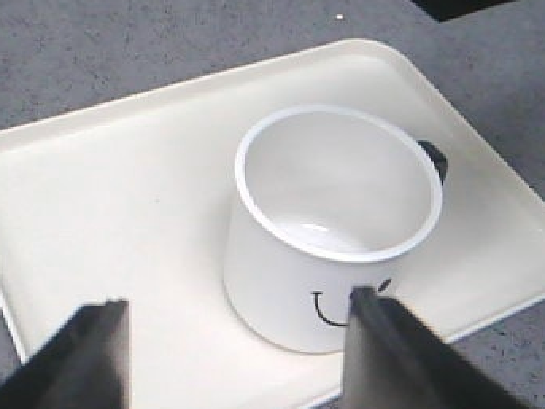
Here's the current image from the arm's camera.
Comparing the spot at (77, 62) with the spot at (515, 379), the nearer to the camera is the spot at (515, 379).
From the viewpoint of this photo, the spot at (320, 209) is 42.1 centimetres away.
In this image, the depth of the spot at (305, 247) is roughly 31.9 centimetres.
